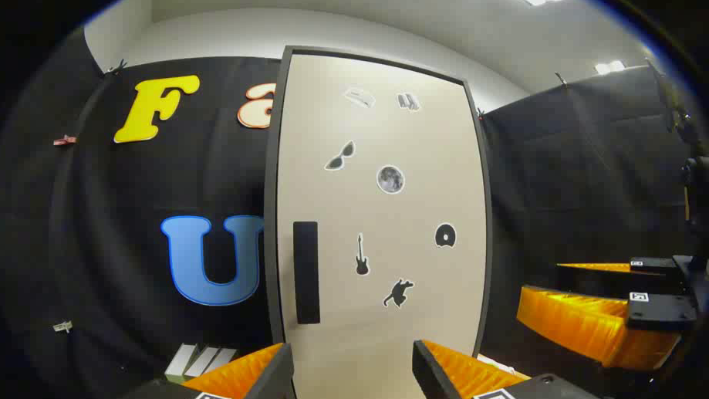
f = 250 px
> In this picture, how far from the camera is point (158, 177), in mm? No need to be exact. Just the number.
614
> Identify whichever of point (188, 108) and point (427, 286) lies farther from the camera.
point (188, 108)
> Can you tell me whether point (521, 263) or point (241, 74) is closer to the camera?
point (241, 74)
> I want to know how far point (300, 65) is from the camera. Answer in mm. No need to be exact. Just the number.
377
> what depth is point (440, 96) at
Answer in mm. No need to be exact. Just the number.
448
